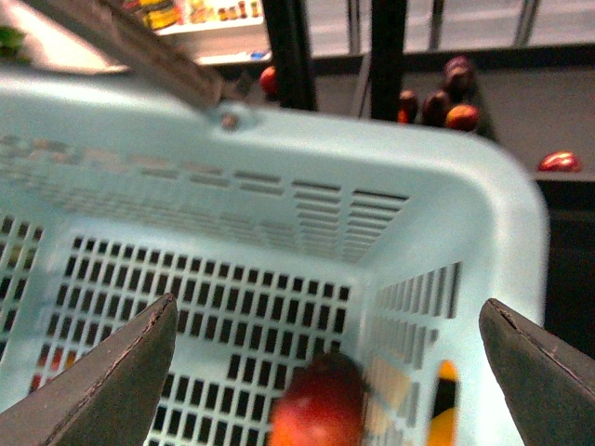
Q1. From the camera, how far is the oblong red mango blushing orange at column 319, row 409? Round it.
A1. 0.26 metres

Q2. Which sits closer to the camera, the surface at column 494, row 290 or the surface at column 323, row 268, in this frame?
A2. the surface at column 494, row 290

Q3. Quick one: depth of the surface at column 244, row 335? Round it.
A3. 0.33 metres

